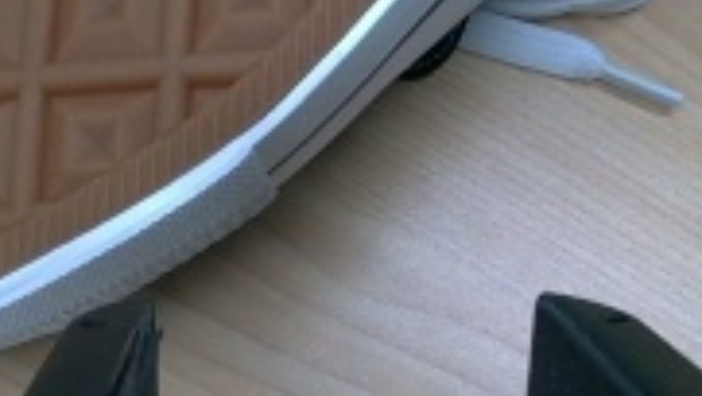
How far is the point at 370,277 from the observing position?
0.185 metres

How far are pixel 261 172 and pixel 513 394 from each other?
7.6 cm

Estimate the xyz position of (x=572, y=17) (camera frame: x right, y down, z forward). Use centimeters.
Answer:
(5.4, -4.4, 22.1)

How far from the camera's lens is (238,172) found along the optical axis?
13.4 cm

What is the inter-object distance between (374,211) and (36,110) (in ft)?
0.264

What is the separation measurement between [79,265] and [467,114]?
107 mm

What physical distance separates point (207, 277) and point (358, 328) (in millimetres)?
34

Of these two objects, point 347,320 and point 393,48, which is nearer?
point 393,48

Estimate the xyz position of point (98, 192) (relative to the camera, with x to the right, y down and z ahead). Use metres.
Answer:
(-0.040, -0.001, 0.132)

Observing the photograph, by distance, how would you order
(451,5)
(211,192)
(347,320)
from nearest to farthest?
(211,192), (451,5), (347,320)

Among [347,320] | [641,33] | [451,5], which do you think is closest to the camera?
[451,5]

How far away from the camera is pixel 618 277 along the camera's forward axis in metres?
0.190

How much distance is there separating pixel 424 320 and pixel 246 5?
77 millimetres

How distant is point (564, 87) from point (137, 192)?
4.68 inches

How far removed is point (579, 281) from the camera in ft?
0.620

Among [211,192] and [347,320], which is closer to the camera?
[211,192]

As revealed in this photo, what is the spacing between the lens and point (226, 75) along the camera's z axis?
0.137m

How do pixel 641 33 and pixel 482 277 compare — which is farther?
pixel 641 33

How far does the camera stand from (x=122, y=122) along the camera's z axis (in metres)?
0.136

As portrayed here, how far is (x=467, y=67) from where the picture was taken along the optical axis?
0.695 feet

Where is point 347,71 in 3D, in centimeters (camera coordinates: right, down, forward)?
(-0.1, -2.0, 14.0)

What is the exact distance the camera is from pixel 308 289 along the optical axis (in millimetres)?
182

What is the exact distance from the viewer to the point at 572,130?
0.207 metres
